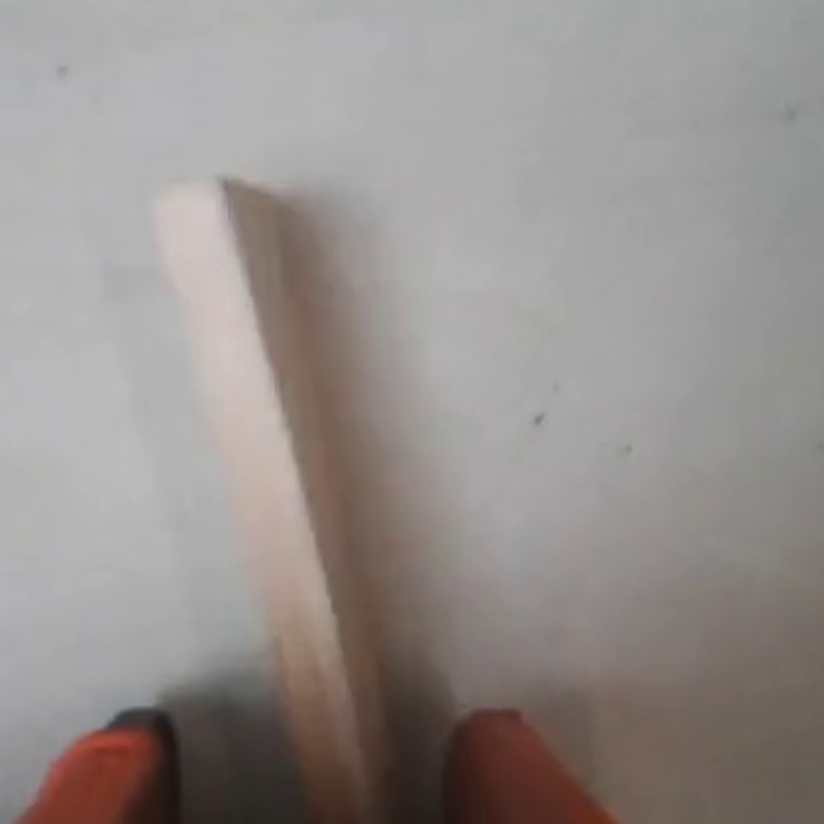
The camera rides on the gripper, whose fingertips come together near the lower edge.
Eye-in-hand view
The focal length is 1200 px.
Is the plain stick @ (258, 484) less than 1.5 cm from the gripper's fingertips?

no

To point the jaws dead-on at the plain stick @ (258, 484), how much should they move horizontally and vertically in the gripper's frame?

0.6 cm left; 3.1 cm up

